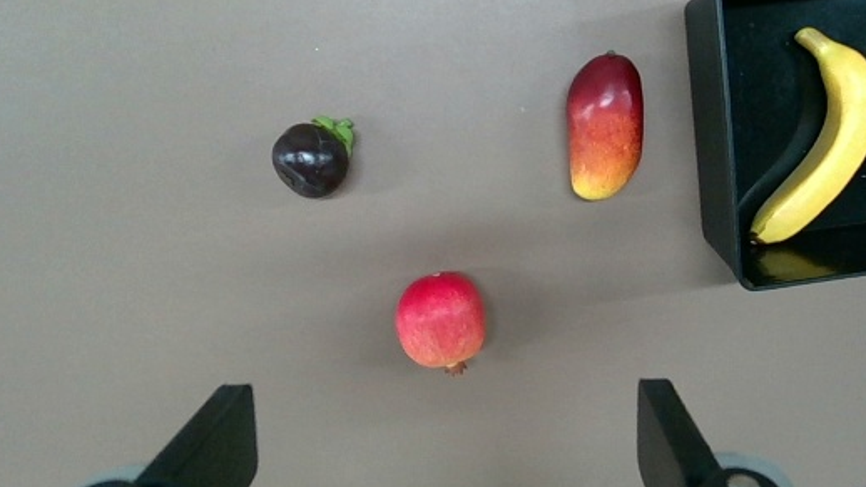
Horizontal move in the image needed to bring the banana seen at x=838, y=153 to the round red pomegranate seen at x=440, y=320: left.
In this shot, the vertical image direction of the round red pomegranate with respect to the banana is down.
